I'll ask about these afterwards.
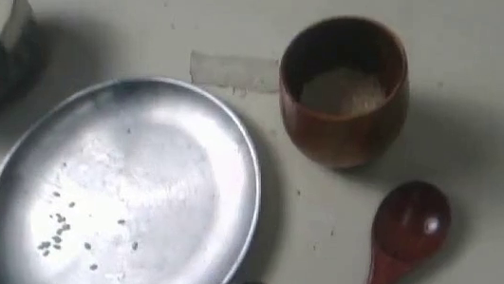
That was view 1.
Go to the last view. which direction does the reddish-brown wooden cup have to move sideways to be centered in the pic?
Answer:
Left.
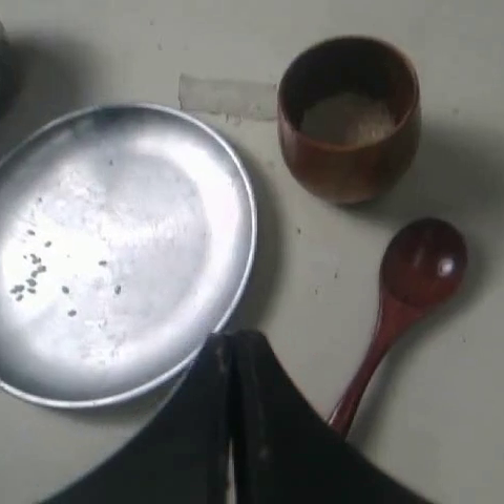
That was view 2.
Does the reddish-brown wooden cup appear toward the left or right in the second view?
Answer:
Right.
